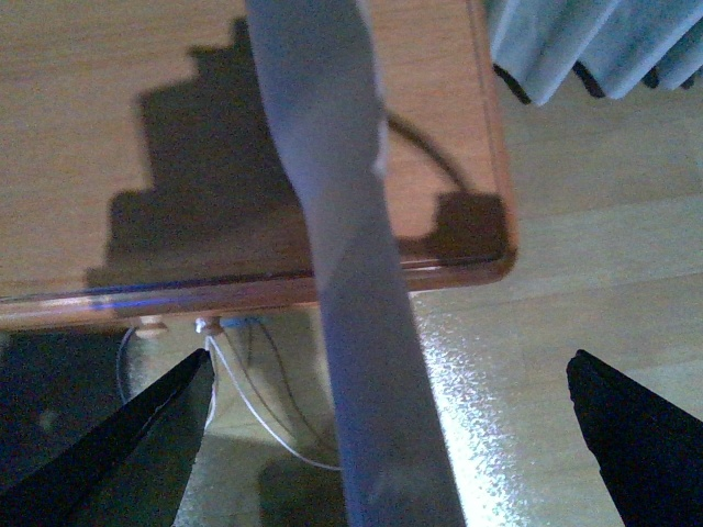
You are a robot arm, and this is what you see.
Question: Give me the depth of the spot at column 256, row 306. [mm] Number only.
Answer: 195

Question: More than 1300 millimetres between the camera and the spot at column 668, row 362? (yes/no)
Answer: No.

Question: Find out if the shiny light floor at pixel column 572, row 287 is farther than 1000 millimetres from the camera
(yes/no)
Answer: No.

